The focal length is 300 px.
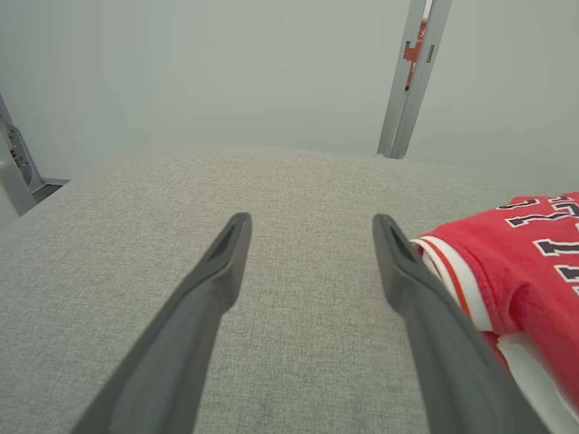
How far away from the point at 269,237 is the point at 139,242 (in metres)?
0.113

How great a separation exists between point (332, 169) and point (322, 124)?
37.3 centimetres

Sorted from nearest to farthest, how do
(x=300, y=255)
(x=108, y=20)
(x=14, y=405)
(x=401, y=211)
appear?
1. (x=14, y=405)
2. (x=300, y=255)
3. (x=401, y=211)
4. (x=108, y=20)

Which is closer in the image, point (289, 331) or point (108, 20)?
point (289, 331)

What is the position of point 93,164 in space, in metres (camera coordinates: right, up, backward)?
(-0.545, 0.147, -0.826)

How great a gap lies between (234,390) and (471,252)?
161 millimetres

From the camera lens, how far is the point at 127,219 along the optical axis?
0.944 ft

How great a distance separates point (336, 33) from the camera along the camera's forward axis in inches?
23.58

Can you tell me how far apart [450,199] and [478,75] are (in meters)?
0.467

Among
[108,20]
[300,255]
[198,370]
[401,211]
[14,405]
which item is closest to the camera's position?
[198,370]

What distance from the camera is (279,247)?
0.257 m

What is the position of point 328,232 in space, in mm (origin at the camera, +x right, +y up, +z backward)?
(36, -14, -274)

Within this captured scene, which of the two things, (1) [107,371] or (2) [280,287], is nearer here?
(1) [107,371]

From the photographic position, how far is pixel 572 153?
69.1cm

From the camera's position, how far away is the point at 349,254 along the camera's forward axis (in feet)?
0.832

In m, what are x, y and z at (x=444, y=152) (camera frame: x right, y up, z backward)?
(0.395, 0.164, -0.730)

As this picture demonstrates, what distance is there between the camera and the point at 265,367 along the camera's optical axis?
0.593 feet

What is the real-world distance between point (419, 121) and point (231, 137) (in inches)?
18.27

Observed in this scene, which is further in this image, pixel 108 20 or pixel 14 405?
pixel 108 20

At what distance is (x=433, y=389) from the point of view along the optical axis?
0.200 feet

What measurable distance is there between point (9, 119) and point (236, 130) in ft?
1.979

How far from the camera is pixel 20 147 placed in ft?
2.650

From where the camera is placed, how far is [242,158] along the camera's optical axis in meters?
0.402
